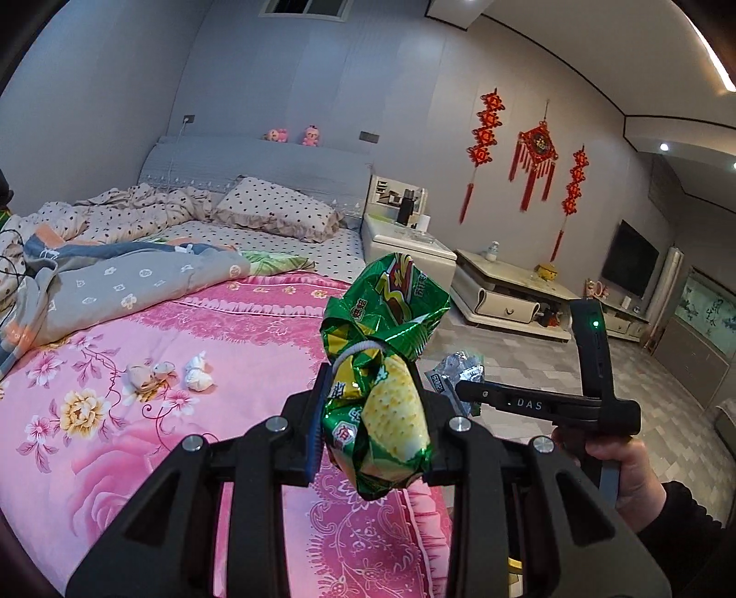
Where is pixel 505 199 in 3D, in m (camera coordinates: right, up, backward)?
(1.323, 0.963, -2.413)

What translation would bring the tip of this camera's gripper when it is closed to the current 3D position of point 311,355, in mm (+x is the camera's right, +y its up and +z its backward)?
(-117, -81, -430)

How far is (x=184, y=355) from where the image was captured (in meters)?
0.46

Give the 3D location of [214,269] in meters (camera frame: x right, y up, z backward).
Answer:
(-0.472, 0.090, -0.768)

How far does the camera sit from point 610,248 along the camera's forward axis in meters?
2.70

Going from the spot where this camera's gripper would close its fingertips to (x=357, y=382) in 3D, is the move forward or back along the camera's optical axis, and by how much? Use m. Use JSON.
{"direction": "back", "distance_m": 0.031}

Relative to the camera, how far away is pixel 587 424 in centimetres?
14.4

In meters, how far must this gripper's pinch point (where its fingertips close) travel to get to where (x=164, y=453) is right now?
0.36

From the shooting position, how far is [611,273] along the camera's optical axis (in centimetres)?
283.2

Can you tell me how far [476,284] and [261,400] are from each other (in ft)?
6.54

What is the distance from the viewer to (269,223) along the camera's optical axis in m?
1.59

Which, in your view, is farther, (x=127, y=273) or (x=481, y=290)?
(x=481, y=290)

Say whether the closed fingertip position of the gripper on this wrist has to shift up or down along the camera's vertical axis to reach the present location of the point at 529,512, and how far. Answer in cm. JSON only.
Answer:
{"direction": "down", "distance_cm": 2.1}

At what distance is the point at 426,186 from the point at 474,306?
111.6 cm

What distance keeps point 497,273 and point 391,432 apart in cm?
224.5

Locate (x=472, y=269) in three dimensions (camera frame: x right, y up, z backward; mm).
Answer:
(858, 242, -2252)

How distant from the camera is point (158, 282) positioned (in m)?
0.62

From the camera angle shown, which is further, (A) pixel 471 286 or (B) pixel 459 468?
(A) pixel 471 286

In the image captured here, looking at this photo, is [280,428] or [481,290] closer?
[280,428]

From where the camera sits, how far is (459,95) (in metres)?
1.99

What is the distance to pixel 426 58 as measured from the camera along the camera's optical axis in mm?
1817

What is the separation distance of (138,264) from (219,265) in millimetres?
292

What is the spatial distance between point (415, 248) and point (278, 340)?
3.167 ft

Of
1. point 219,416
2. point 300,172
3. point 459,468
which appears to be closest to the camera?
point 459,468

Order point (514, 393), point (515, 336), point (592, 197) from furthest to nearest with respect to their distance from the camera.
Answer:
point (592, 197) → point (515, 336) → point (514, 393)

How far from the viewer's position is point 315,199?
1931mm

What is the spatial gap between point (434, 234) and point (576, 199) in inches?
71.62
